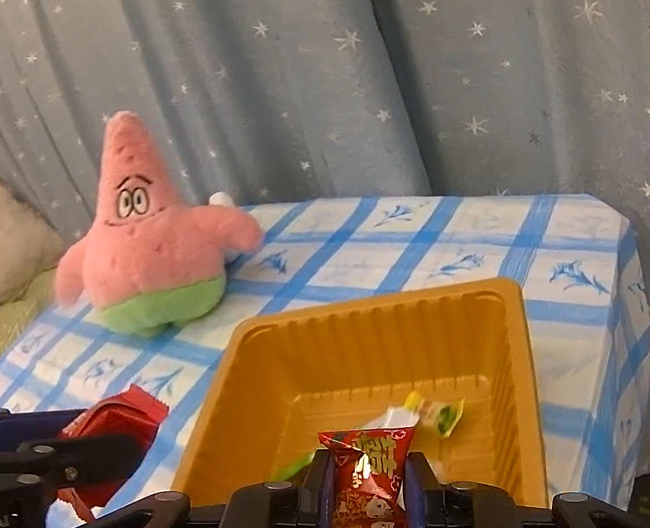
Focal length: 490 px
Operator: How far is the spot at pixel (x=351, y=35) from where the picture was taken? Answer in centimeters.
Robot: about 56.2 cm
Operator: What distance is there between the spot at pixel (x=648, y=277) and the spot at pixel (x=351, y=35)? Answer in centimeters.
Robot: about 49.6 cm
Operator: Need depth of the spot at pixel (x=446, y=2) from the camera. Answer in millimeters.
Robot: about 558 mm
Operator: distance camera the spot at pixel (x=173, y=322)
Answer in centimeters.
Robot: about 57.1 cm
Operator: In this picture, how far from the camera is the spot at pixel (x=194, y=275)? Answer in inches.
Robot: about 20.4 in
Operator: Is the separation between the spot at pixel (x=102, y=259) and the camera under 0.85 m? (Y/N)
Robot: Y
